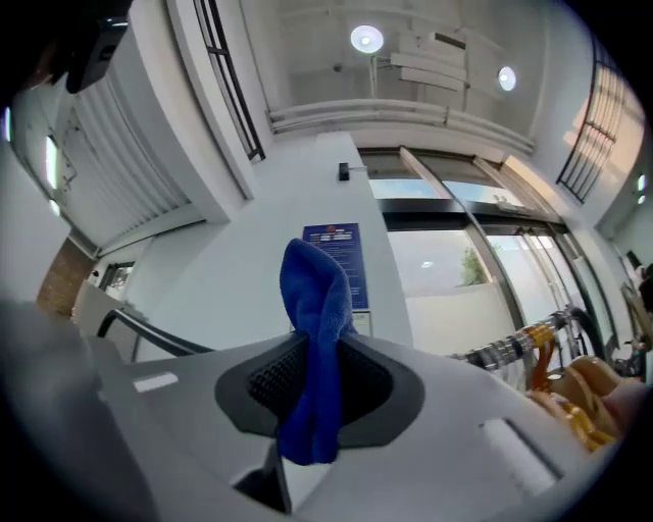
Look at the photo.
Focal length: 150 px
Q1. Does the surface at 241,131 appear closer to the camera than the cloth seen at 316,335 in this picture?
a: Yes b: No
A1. b

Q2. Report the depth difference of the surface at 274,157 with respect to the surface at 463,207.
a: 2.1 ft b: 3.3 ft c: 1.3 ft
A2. a

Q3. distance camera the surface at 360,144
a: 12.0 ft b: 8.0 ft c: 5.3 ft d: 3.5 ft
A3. b

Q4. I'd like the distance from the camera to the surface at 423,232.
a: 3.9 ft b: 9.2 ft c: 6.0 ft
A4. a

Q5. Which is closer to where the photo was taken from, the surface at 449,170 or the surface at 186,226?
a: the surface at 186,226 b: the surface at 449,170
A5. a

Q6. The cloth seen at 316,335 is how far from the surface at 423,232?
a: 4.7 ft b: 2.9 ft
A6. a

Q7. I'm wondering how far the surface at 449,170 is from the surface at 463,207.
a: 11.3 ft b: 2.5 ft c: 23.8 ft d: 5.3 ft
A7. d

